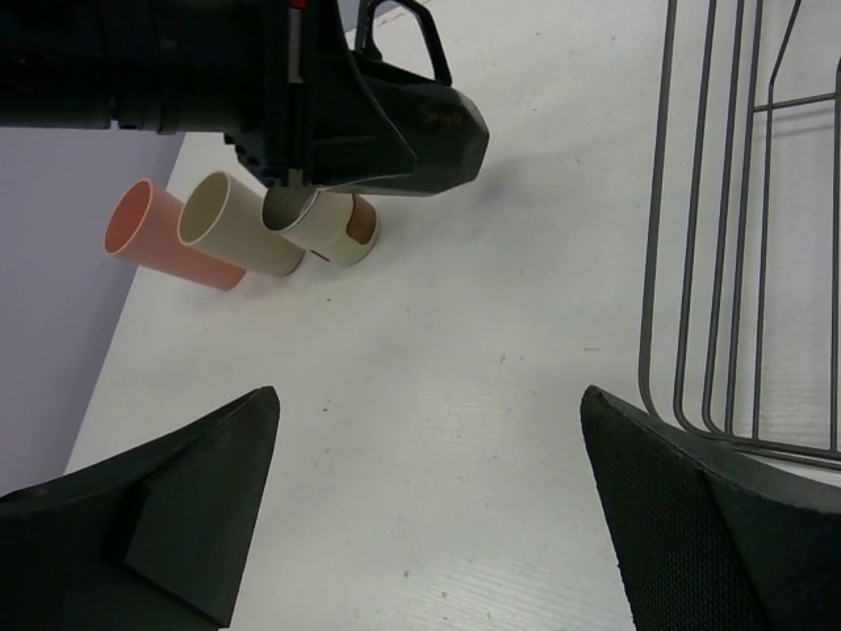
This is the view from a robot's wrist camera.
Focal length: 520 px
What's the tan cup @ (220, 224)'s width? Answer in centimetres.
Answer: 6.8 centimetres
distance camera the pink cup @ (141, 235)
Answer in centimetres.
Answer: 49.3 centimetres
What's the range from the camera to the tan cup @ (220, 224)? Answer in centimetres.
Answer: 45.2 centimetres
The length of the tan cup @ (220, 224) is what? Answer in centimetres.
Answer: 11.7 centimetres
